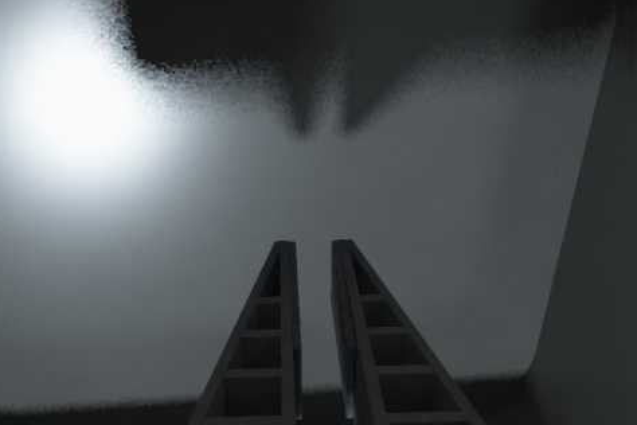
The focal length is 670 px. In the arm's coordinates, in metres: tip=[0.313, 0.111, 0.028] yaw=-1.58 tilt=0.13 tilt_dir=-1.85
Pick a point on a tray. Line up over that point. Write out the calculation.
Tray: at (288, 129)
Spot straight below the gripper: (281, 168)
Gap right in the image: about 0.002 m
Gap up in the image: about 0.010 m
Image right, in the arm's axes = (cos(yaw), sin(yaw)) = (cos(-1.58), sin(-1.58)) = (-0.009, -1.000)
Image up, in the arm's axes = (-sin(yaw), cos(yaw)) = (1.000, -0.009)
Move = gap right * image right + gap up * image up = 0.002 * (-0.009, -1.000) + 0.010 * (1.000, -0.009) = (0.010, -0.002) m
Target = tip + move = (0.313, 0.111) + (0.010, -0.002) = (0.323, 0.109) m
Length of the move = sqrt(0.010^2 + (-0.002)^2) = 0.010 m
Lined up before moving (within 0.02 m)? 0.010 < 0.02, so yes
